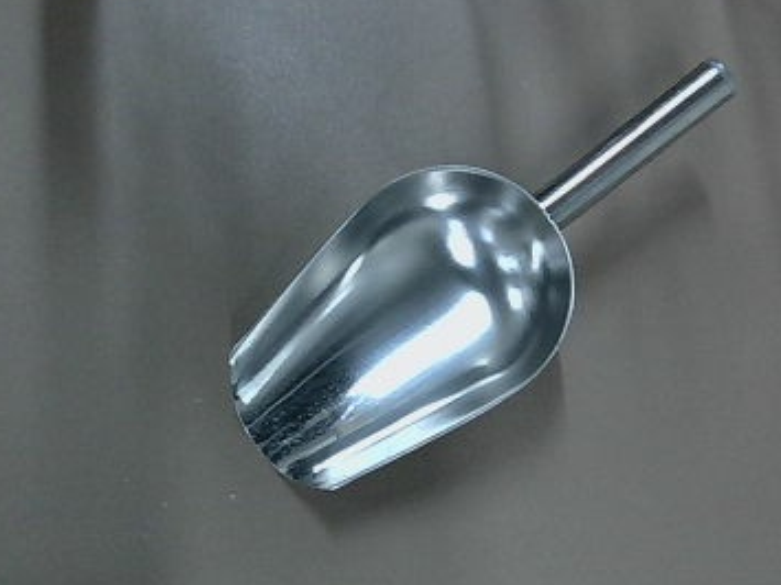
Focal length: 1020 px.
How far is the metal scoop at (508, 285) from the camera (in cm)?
40.9
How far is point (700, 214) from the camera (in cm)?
45.5
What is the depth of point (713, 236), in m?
0.45
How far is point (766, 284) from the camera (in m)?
0.45
